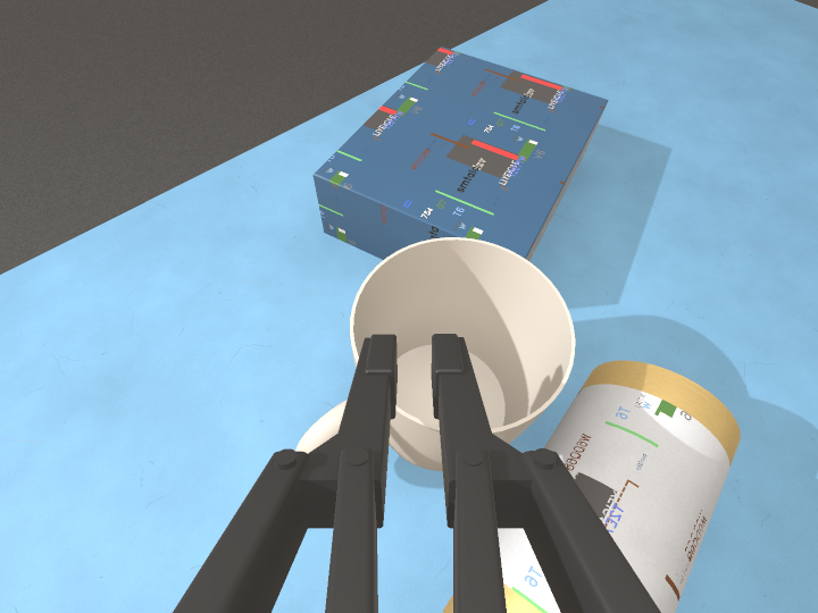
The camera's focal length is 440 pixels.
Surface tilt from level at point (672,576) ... 37°
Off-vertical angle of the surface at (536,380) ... 4°
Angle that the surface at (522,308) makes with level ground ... 88°
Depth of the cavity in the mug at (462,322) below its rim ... 9 centimetres
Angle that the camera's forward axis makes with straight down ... 32°
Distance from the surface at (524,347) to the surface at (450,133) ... 15 centimetres
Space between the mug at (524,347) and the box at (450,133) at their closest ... 3 centimetres
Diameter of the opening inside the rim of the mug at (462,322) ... 8 centimetres
